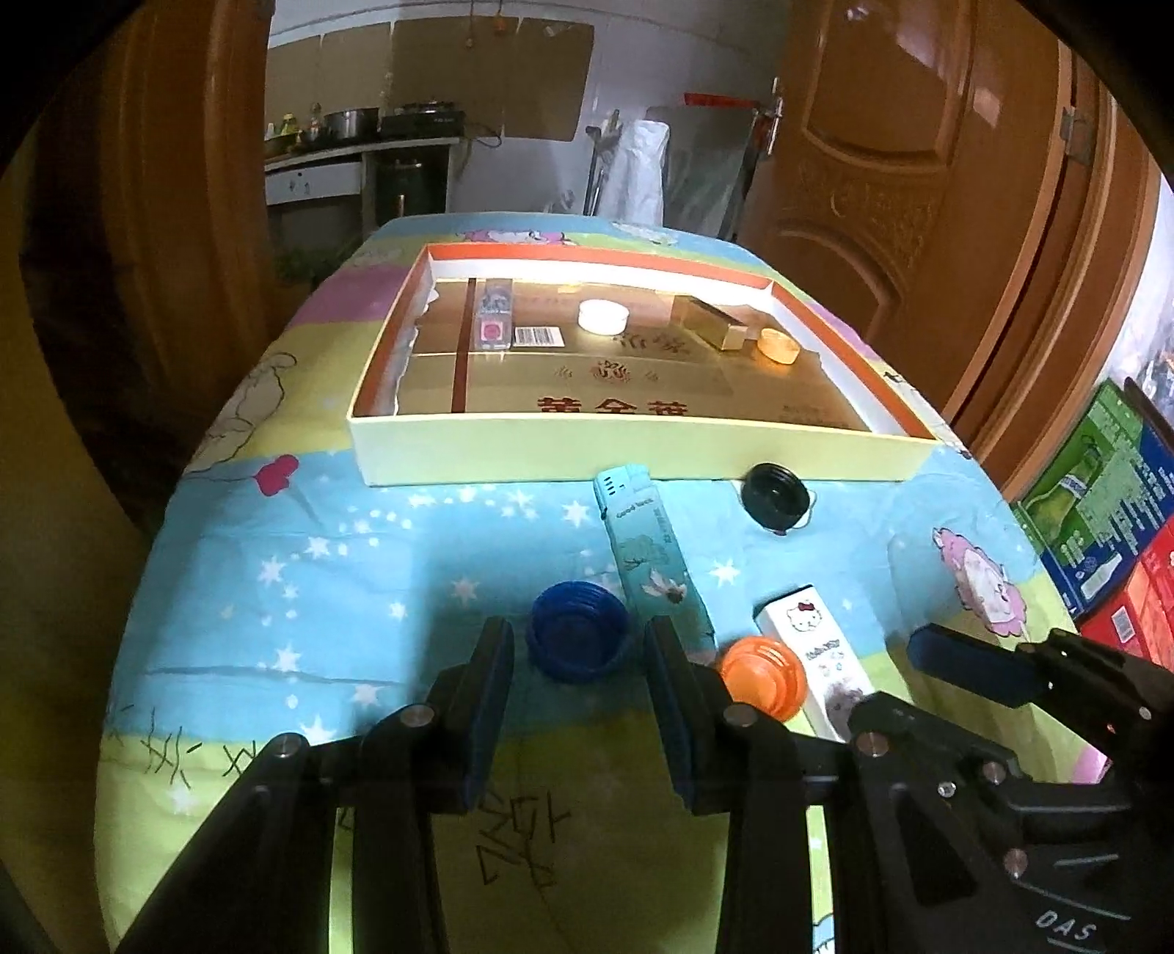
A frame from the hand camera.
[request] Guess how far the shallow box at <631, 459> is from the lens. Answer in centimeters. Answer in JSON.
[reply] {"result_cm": 17.4}
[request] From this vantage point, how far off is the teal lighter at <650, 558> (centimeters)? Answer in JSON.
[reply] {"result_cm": 14.9}
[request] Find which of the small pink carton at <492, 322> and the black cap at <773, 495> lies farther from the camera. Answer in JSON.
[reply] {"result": "small pink carton"}
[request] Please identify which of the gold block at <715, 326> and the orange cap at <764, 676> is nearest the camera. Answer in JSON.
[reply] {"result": "orange cap"}
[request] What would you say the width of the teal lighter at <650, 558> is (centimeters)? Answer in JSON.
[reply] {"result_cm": 2.3}
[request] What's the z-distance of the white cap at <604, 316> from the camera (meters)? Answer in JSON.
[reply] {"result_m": 0.249}
